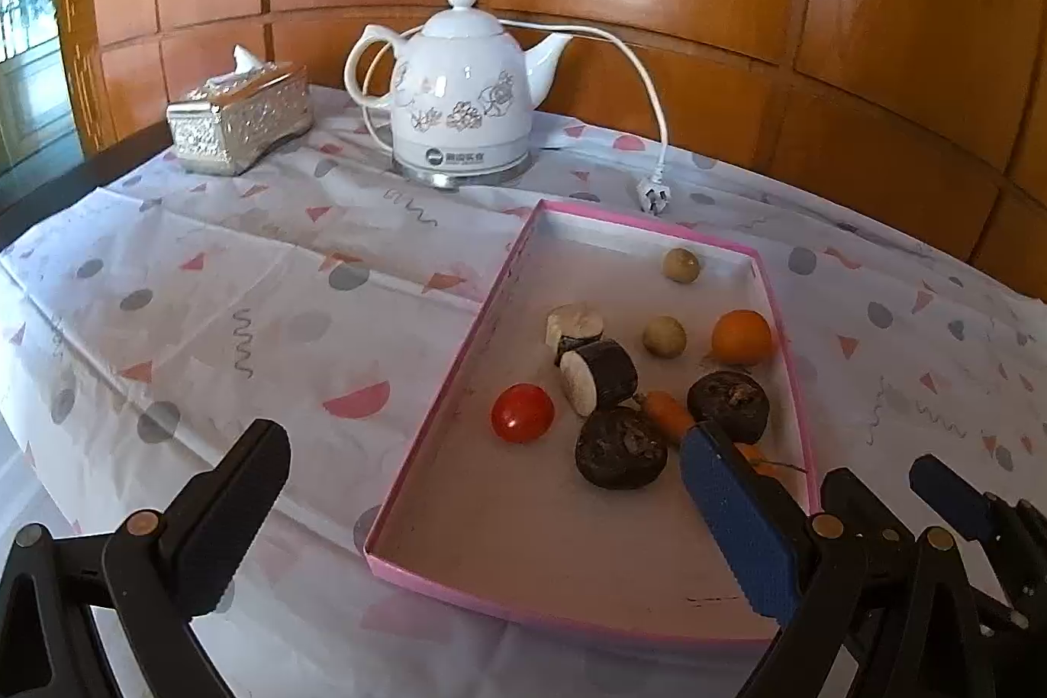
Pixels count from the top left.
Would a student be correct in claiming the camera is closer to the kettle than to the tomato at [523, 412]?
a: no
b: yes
a
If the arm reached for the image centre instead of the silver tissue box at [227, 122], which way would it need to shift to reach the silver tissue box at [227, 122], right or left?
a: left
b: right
a
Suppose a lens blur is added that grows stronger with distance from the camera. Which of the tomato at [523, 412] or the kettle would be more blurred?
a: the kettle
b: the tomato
a
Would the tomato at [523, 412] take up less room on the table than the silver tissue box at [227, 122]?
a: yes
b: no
a
